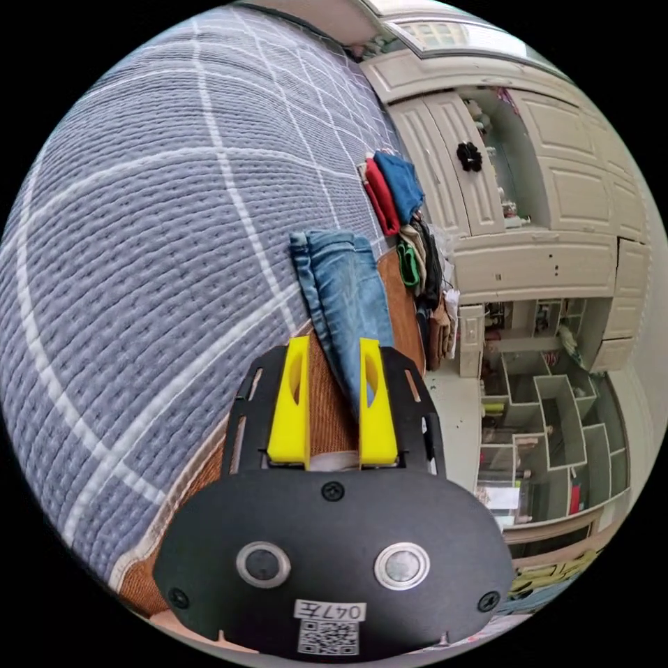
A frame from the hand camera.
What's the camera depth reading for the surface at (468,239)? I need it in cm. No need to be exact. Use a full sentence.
Measured from the camera, the surface at (468,239) is 121 centimetres away.
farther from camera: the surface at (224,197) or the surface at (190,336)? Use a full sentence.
In this photo, of the surface at (224,197) and the surface at (190,336), the more distant one is the surface at (224,197).
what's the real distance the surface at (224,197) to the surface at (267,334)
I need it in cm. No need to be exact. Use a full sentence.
In the real scene, the surface at (224,197) and the surface at (267,334) are separated by 16 centimetres, point to point.
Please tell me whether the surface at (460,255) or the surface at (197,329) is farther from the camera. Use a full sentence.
When the surface at (460,255) and the surface at (197,329) are compared by camera distance, the farther is the surface at (460,255).
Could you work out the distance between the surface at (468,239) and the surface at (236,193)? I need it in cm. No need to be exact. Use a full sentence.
The distance from the surface at (468,239) to the surface at (236,193) is 165 centimetres.
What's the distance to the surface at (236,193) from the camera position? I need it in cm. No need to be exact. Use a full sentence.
The surface at (236,193) has a depth from the camera of 17 centimetres.
